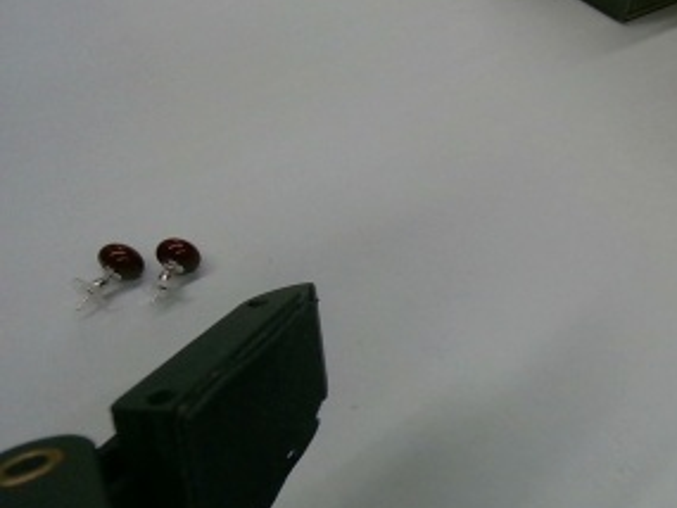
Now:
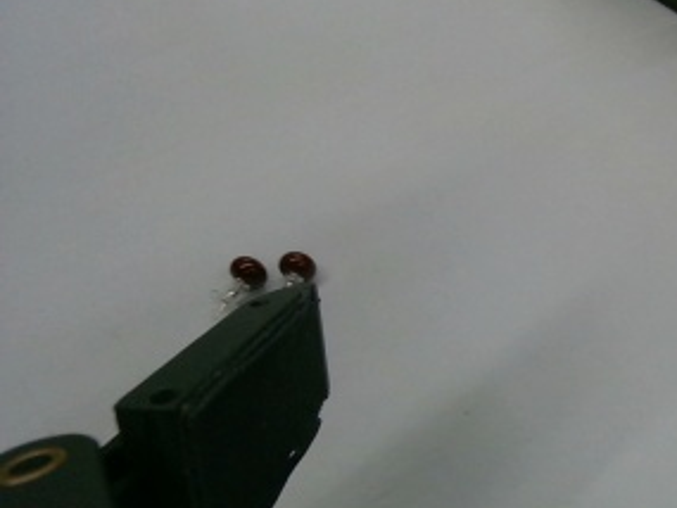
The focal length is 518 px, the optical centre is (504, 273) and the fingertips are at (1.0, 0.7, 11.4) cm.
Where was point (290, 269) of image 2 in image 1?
[168, 257]
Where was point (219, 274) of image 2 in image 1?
[91, 263]
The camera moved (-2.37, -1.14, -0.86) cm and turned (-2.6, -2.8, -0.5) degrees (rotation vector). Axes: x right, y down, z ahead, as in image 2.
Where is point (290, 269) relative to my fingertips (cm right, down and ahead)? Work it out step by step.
In image 1: (168, 257)
Lens distortion: small
Corrected for the turn = (168, 257) rotated by (2.6, 2.8, 0.5) degrees = (202, 231)
Parallax in x = 202 - 290 = -88 px
Pixels from centre = 202 - 504 = -302 px
Depth = (focal length * move right - pixels from centre * move ahead) / parallax = (518 * (-2.37) - (-302) * (-0.86)) / (-88) = (-1227.66 - 259.72) / (-88) = -1487.38 / (-88) = 16.9 cm
Right of the camera = (x - centre x) * depth / focal length = (290 - 504) * 16.9 / 518 = -7.0 cm
Down from the camera = (y - centre y) * depth / focal length = (269 - 273) * 16.9 / 518 = -0.1 cm
Offset = (right, down, depth) - fingertips = (-7.0, -0.1, 16.9) - (1.0, 0.7, 11.4) = (-8.0, -0.8, 5.5) cm
Would closing now pinch that exact spot? no
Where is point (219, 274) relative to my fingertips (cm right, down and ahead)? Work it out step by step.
In image 1: (91, 263)
Lens distortion: small
Corrected for the turn = (91, 263) rotated by (2.6, 2.8, 0.5) degrees = (130, 237)
Parallax in x = 130 - 219 = -89 px
Pixels from centre = 130 - 504 = -374 px
Depth = (focal length * move right - pixels from centre * move ahead) / parallax = (518 * (-2.37) - (-374) * (-0.86)) / (-89) = (-1227.66 - 321.64) / (-89) = -1549.3 / (-89) = 17.4 cm
Right of the camera = (x - centre x) * depth / focal length = (219 - 504) * 17.4 / 518 = -9.6 cm
Down from the camera = (y - centre y) * depth / focal length = (274 - 273) * 17.4 / 518 = 0.0 cm
Offset = (right, down, depth) - fingertips = (-9.6, 0.0, 17.4) - (1.0, 0.7, 11.4) = (-10.6, -0.7, 6.0) cm
Would closing now pinch that exact spot? no
